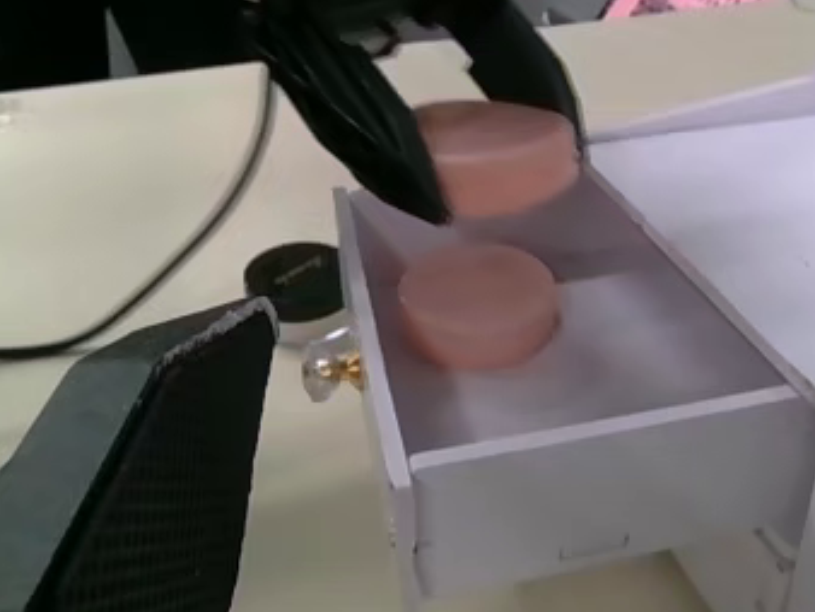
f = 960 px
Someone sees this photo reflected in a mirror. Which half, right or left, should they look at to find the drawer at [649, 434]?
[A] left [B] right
A
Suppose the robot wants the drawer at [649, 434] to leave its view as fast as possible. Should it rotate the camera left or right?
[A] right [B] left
B
